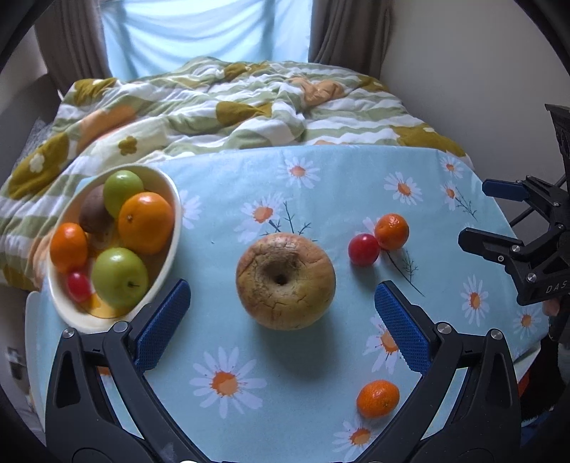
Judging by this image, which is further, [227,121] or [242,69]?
[242,69]

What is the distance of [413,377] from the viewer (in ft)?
0.454

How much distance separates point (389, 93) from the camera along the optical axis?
80.8 cm

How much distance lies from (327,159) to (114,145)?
0.629 m

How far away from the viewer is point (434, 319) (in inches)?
6.69

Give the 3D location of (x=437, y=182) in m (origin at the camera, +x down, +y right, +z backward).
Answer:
(-0.055, 0.241, -0.280)

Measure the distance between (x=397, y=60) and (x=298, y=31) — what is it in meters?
0.634

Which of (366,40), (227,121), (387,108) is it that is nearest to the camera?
(227,121)

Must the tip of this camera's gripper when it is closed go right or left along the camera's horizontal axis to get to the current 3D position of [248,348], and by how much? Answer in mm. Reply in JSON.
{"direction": "left", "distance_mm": 29}

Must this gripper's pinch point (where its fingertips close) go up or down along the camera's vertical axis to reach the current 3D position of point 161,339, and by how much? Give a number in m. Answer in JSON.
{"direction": "down", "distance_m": 0.017}

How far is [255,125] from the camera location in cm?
48.9

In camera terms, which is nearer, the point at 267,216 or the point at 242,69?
the point at 267,216

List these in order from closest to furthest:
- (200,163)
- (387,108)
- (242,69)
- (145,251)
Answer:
1. (145,251)
2. (200,163)
3. (387,108)
4. (242,69)

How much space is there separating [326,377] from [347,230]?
0.147 m

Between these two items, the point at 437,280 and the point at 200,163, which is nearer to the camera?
the point at 437,280

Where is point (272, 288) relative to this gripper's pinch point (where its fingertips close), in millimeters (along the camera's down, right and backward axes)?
(10, -7, -5)

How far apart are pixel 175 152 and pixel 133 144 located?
0.166m

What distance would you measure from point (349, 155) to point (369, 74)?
1214 mm

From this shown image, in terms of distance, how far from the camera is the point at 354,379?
143 millimetres

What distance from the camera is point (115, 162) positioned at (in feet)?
1.625

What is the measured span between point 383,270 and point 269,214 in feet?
0.431

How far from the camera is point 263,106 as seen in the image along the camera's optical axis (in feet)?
2.250

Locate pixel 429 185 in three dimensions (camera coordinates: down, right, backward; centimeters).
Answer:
(-4.9, 21.9, -27.4)

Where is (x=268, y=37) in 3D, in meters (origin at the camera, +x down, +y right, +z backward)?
(-1.113, -0.095, -1.021)

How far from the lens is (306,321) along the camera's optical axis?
133mm

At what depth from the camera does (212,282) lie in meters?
0.187

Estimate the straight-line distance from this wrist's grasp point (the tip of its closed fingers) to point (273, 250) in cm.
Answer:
2.0
